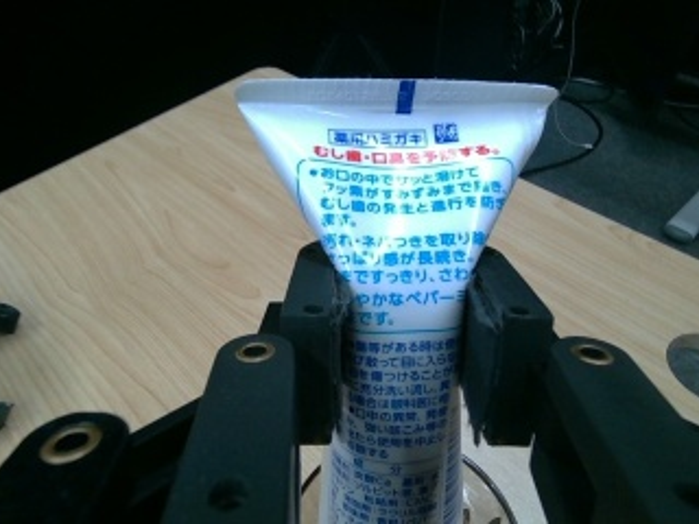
Input: I want the one farther from the camera, the toothpaste tube at (398,271) or point (245,383).
(A) the toothpaste tube at (398,271)
(B) point (245,383)
Output: (A) the toothpaste tube at (398,271)
Input: Measure point (392,42) to the toothpaste tube at (398,271), straight line.
(A) 77.4 centimeters
(B) 22.4 centimeters
(C) 143.8 centimeters
(D) 41.6 centimeters
Output: (C) 143.8 centimeters
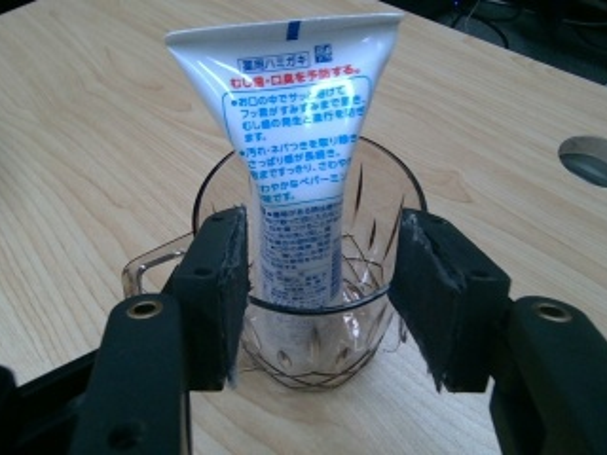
Input: I want the one farther from the camera, point (454,254) or the tube at (296,122).
(A) point (454,254)
(B) the tube at (296,122)
Output: (B) the tube at (296,122)
Input: Measure point (359,393) to point (313,182), straight line.
(A) 8.3 centimeters
(B) 3.7 centimeters
(C) 5.5 centimeters
(D) 12.4 centimeters
Output: (D) 12.4 centimeters
